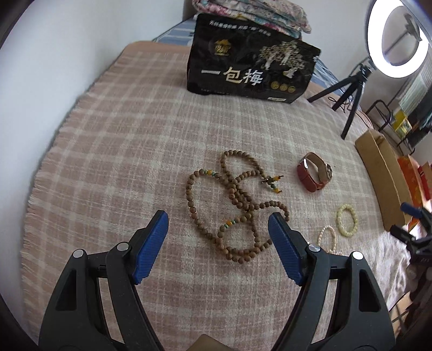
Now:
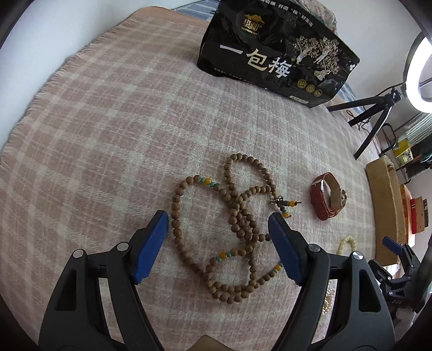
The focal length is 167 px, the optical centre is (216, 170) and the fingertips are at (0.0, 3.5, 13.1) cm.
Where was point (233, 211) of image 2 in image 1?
[231, 190]
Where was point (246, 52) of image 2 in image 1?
[222, 71]
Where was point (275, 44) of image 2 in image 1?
[244, 59]
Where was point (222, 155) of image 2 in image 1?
[218, 154]
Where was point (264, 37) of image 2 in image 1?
[234, 56]
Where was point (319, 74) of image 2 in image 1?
[288, 73]
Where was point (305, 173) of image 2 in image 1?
[289, 157]
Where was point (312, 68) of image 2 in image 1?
[280, 70]
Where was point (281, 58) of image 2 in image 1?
[252, 69]
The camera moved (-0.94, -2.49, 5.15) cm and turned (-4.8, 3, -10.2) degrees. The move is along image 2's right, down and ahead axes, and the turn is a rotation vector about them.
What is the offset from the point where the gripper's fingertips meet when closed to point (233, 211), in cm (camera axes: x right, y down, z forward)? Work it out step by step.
Match in image 1: (231, 190)
Lens distortion: small
With the camera's turn undone = (231, 190) rotated by (4.8, -3, 10.2) degrees = (220, 177)
Disparity in y = 177 − 211 = -34 px
Pixels from centre = 177 − 170 = 7 px
Depth = (focal length × move down − pixels from centre × move ahead) / disparity = (167 × (-2.49) − 7 × 5.15) / (-34) = (-415.83 − 36.05) / (-34) = -451.88 / (-34) = 13.3 cm
Right of the camera = (x − centre x) × depth / focal length = (233 − 216) × 13.3 / 167 = 1.4 cm
Down from the camera = (y − centre y) × depth / focal length = (211 − 170) × 13.3 / 167 = 3.3 cm
From the fingertips = (right, down, depth) − fingertips = (1.4, 3.3, 13.3) − (0.0, 3.5, 13.1) = (1.4, -0.2, 0.2) cm
Between the fingers? yes
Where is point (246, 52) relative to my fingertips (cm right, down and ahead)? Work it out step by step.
Match in image 1: (222, 71)
Lens distortion: too large to triangulate
Depth by eye ≈ 17.2 cm
Right of the camera ≈ 3.8 cm
Down from the camera ≈ -15.0 cm
From the fingertips = (right, down, depth) − fingertips = (3.8, -15.0, 17.2) − (0.0, 3.5, 13.1) = (3.8, -18.5, 4.1) cm
Between the fingers? no
